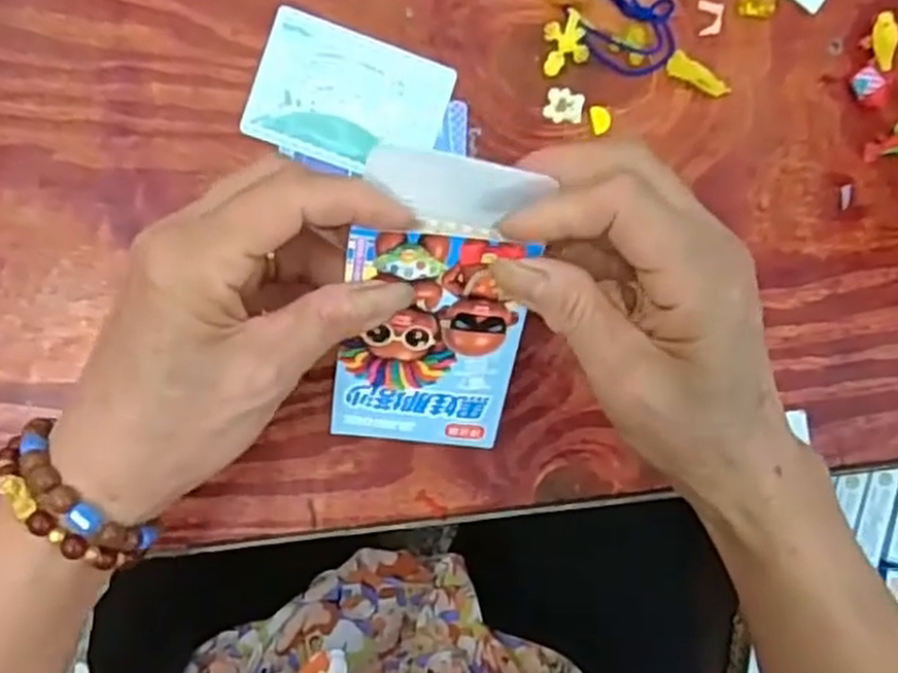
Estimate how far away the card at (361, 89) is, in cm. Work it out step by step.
Opposite edges: (257, 67), (439, 135)
Physical size: about 9.0 cm
Size in the image = sqrt((439 - 257)^2 + (135 - 67)^2) = 194 px
Focal length: about 820 px
Distance from the camera = focal length * physical size / size in the image = 820 * 9.0 / 194 = 38.0 cm
